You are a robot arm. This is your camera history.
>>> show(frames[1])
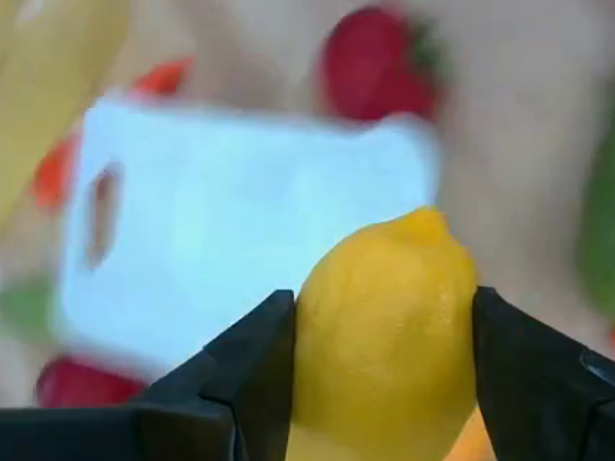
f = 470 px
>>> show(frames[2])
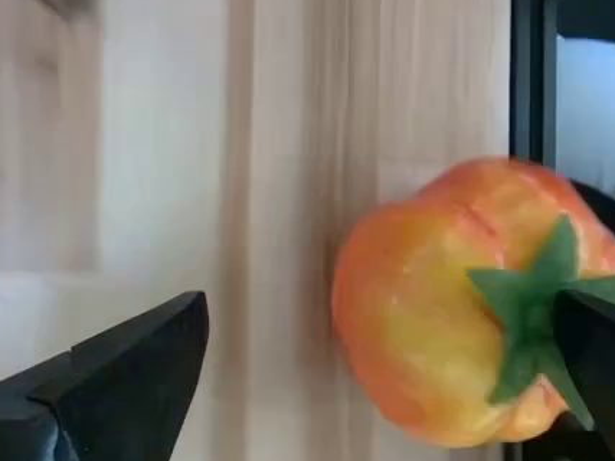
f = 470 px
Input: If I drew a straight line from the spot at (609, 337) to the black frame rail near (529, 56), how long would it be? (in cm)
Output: 12.4 centimetres
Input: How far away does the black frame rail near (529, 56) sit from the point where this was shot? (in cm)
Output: 17.0 centimetres
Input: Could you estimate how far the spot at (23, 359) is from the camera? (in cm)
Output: 13.2 centimetres
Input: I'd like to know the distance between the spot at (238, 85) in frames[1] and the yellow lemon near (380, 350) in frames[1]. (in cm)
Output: 26.3 centimetres
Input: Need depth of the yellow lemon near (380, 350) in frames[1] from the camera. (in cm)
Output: 9.1 centimetres
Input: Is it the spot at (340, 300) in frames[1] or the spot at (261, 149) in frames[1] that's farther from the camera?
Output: the spot at (261, 149) in frames[1]
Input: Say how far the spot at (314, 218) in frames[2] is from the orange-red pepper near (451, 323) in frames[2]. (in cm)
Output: 6.2 centimetres
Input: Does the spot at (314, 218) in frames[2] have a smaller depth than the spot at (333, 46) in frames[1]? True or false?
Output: true
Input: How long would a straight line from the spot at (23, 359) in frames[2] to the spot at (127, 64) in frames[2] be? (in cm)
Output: 8.7 centimetres
